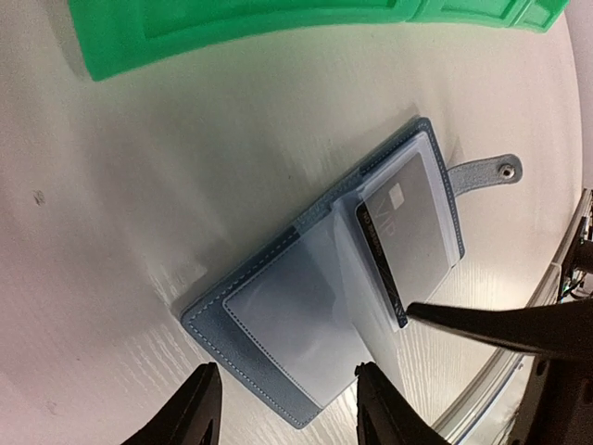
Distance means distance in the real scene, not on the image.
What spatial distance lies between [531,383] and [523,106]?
0.261 m

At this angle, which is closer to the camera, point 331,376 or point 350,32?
point 350,32

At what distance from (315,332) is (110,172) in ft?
0.359

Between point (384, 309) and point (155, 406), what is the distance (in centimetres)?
12.4

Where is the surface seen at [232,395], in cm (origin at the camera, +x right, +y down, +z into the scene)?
(-2.6, 8.4, 13.1)

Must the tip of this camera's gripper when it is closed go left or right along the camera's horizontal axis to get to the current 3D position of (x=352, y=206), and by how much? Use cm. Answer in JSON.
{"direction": "right", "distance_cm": 2.8}

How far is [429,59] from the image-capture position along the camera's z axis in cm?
15.9

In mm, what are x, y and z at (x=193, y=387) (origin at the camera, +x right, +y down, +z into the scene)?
(-26, 47, 76)

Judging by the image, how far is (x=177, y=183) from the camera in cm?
10.6

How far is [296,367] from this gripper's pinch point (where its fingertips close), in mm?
50

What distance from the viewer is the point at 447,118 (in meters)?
0.174

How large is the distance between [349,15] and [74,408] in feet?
0.612

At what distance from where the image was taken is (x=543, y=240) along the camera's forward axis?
12.96 inches

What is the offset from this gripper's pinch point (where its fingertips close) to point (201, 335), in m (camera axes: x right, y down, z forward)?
(-0.033, -0.007, 0.021)

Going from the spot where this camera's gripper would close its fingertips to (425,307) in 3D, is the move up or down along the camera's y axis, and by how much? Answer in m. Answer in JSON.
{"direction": "up", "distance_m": 0.020}

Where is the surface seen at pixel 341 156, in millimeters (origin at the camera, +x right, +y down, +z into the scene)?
(24, -27, 138)

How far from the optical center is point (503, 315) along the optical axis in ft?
0.281

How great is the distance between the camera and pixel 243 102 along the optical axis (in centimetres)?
11.2

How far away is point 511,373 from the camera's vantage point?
1.101 feet

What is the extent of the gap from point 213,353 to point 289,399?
0.055 m

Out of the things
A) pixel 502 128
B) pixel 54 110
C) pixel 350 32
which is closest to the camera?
pixel 54 110

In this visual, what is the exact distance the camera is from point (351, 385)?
17.1cm

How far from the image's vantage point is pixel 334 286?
141mm

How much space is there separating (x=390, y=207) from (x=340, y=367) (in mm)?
88

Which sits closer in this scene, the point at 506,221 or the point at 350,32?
the point at 350,32

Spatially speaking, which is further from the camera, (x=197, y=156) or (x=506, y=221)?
(x=506, y=221)

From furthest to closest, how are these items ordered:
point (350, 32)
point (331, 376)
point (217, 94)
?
point (331, 376) → point (350, 32) → point (217, 94)
